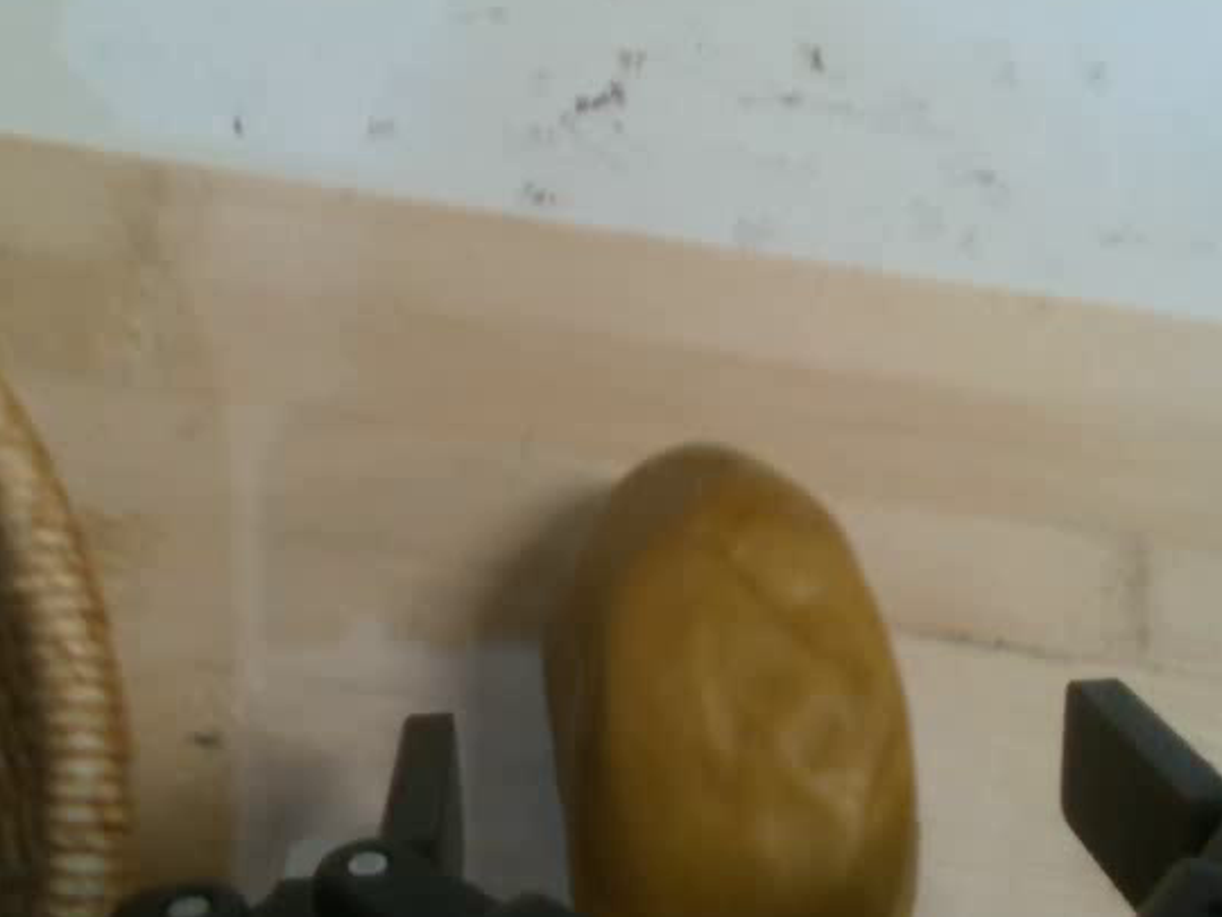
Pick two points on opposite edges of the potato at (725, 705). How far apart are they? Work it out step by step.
True span ≈ 5.0 cm
Edges: (553, 724), (900, 686)
Span in the image = √((900 − 553)² + (724 − 686)²) = 349 px
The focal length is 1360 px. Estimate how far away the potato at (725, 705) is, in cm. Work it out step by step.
Distance = focal length × true span ÷ span in the image = 1360 × 5.0 ÷ 349 = 19.5 cm
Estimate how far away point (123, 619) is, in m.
0.24
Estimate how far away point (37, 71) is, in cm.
27.4
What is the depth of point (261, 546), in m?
0.25
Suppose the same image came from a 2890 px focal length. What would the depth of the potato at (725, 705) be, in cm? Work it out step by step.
Distance = focal length × true span ÷ span in the image = 2890 × 5.0 ÷ 349 = 41.4 cm
